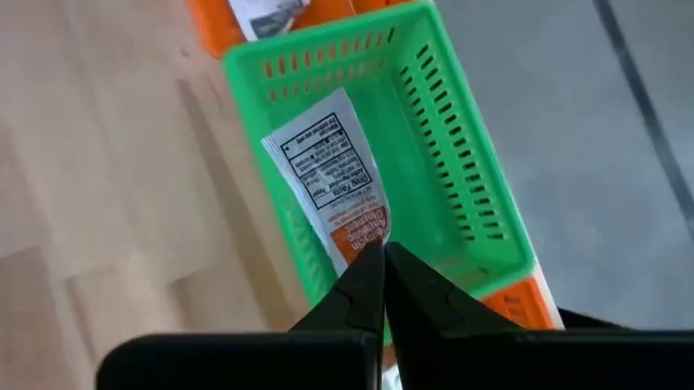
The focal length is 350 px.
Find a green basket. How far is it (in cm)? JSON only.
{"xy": [461, 163], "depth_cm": 20.0}
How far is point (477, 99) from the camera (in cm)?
121.6
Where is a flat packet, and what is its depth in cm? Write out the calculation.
Pixel: (330, 178)
Endpoints: (300, 204), (374, 162)
Span in pixels = sqrt((374 - 300)^2 + (204 - 162)^2) = 85 px
True span: about 2.6 cm
Distance from the camera = focal length * true span / span in pixels = 350 * 2.6 / 85 = 10.7 cm
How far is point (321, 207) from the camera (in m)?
0.108
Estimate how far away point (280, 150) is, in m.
0.107
